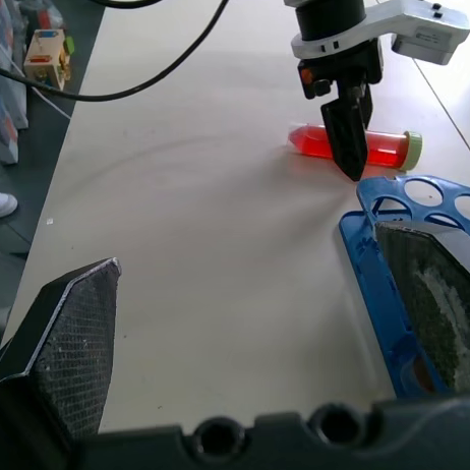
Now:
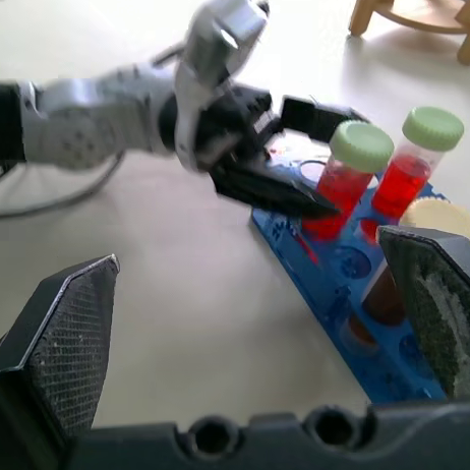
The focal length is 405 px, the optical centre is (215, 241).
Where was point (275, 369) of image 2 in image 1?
[319, 389]
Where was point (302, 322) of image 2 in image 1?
[363, 349]
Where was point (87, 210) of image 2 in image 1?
[176, 183]
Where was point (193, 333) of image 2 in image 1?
[246, 328]
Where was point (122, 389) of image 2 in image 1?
[163, 362]
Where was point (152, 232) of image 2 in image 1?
[232, 218]
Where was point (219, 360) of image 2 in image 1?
[263, 363]
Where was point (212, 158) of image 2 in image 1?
moved
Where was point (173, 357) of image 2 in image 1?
[219, 346]
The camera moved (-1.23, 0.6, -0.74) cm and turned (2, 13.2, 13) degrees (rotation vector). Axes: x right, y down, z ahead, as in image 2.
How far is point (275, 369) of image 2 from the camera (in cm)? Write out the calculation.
Same point in image 1: (319, 389)
Lens distortion: small
Corrected for the turn = (319, 389) rotated by (-2, -13.2, -13) degrees = (256, 383)
Parallax in x = 256 - 275 = -19 px
Pixels from centre = 256 - 215 = 41 px
Depth = (focal length * move right - pixels from centre * move ahead) / parallax = (405 * (-1.23) - 41 * (-0.74)) / (-19) = (-498.15 - (-30.34)) / (-19) = -467.81 / (-19) = 24.6 cm
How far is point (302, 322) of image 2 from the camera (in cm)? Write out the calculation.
Same point in image 1: (363, 349)
Lens distortion: small
Corrected for the turn = (363, 349) rotated by (-2, -13.2, -13) degrees = (286, 333)
Parallax in x = 286 - 302 = -16 px
Pixels from centre = 286 - 215 = 71 px
Depth = (focal length * move right - pixels from centre * move ahead) / parallax = (405 * (-1.23) - 71 * (-0.74)) / (-16) = (-498.15 - (-52.54)) / (-16) = -445.61 / (-16) = 27.9 cm
